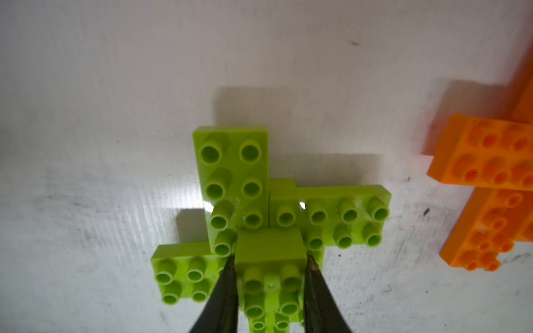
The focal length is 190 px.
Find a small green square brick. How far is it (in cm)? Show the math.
Pixel: (339, 215)
Opposite edges: (269, 212), (384, 220)
Apparent size = √((384 - 269)² + (220 - 212)²) = 115 px
Physical size ≈ 6.0 cm
Depth = focal length · physical size / apparent size = 190 · 6.0 / 115 = 9.9 cm
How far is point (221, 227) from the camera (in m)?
0.089
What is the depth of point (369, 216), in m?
0.100
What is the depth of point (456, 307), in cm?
17.3
